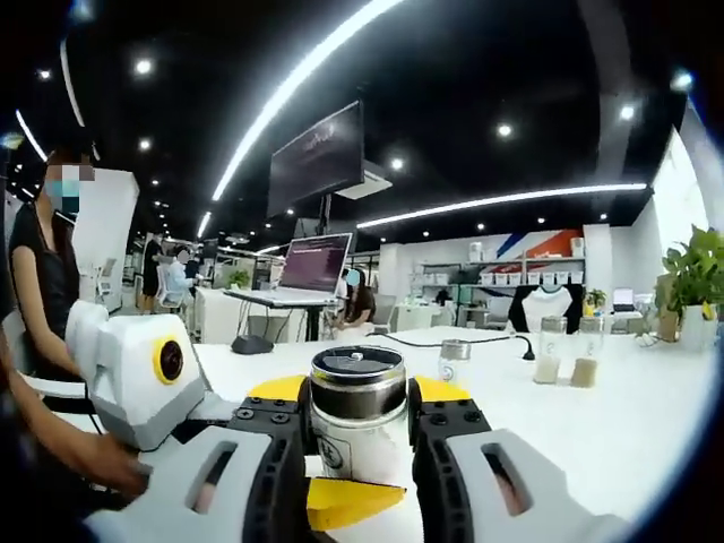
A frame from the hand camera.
Which has the larger depth value, the seasoning bottle located at column 356, row 421 or the spot at pixel column 492, row 380? the spot at pixel column 492, row 380
Compute the depth difference, the spot at pixel column 208, row 172 minus the spot at pixel column 388, row 117. around 1.08 m
From this vantage point, how far off is the spot at pixel column 215, row 160? around 3.16 m
Please tell me the depth of the spot at pixel column 204, row 161 as seen from the camera. around 3.12 m
